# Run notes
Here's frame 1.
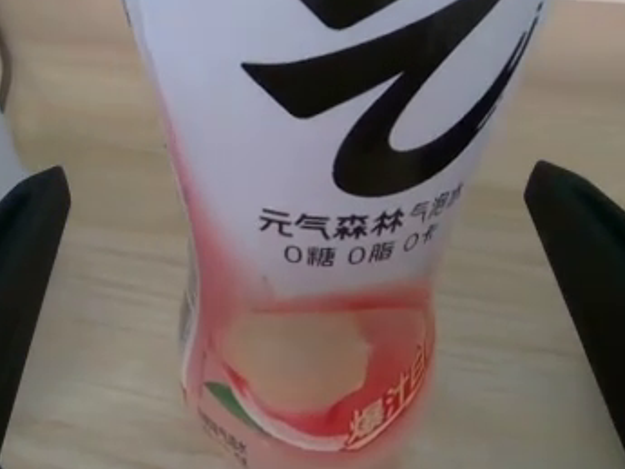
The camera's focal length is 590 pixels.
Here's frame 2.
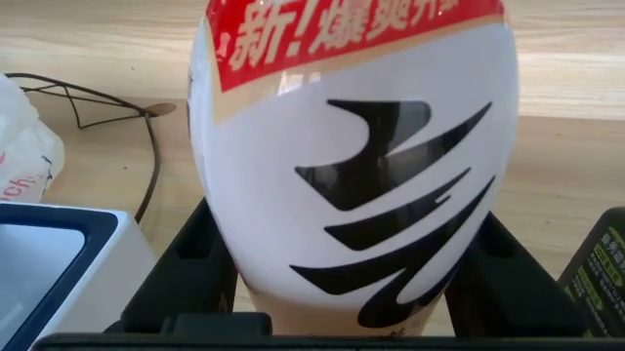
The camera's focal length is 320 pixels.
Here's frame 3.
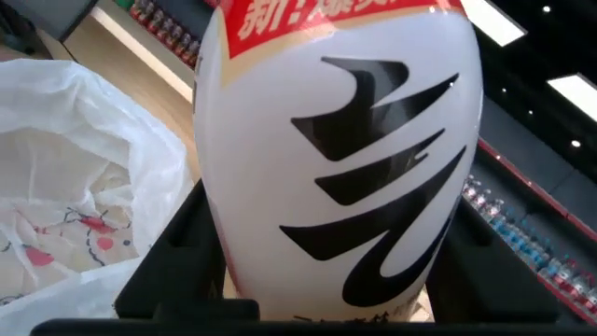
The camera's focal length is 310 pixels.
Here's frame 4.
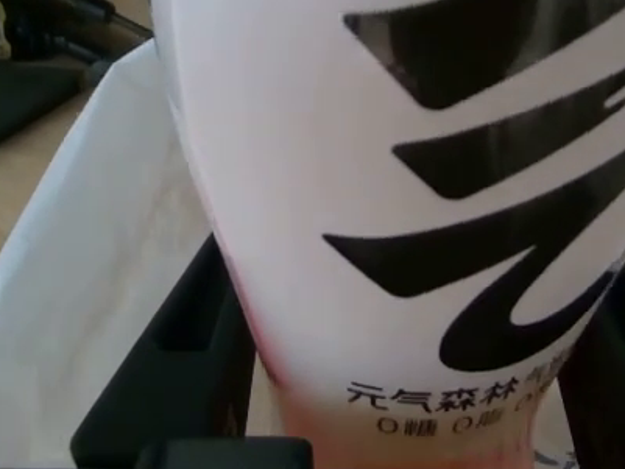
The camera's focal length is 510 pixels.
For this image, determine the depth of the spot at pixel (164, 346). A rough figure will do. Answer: 83 mm.
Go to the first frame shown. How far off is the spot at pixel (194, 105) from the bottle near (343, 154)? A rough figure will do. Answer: 21 mm.
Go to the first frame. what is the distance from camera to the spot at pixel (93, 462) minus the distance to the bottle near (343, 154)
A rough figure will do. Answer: 87 mm.
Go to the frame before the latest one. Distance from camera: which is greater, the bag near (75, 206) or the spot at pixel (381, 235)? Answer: The bag near (75, 206).
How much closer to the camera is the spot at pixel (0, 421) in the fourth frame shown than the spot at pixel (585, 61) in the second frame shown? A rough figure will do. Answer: 233 mm.
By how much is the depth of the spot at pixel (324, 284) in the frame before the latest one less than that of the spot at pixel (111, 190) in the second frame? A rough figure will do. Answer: 225 mm.
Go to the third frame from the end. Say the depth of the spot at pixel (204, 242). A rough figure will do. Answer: 89 mm.
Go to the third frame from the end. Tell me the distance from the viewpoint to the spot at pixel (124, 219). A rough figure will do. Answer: 159 mm.
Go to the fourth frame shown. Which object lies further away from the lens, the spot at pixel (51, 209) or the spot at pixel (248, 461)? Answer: The spot at pixel (51, 209).
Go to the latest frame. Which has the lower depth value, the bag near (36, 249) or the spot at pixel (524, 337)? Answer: The spot at pixel (524, 337).
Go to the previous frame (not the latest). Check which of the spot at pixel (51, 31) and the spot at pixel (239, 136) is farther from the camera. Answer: The spot at pixel (51, 31).
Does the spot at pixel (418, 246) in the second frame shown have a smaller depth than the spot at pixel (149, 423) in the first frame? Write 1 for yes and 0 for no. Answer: 1
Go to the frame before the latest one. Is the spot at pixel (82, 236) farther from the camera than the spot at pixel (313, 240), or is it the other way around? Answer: The spot at pixel (82, 236).
